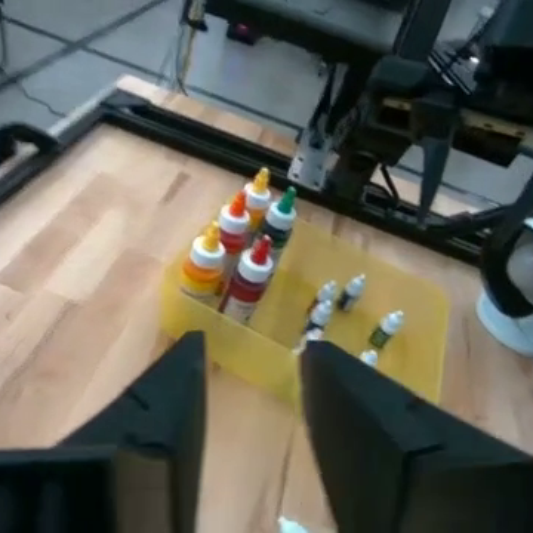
**Question:** Does a push to the right in the image carry the small vial at pixel x=391, y=323 toward or away from the small bottle at pixel x=256, y=265?
**Answer:** away from

**Question:** With image x growing to the right, if the target is the small vial at pixel x=391, y=323 and the gripper is at the small bottle at pixel x=256, y=265, is the error (target x minus gripper x) positive or negative?
**Answer:** positive

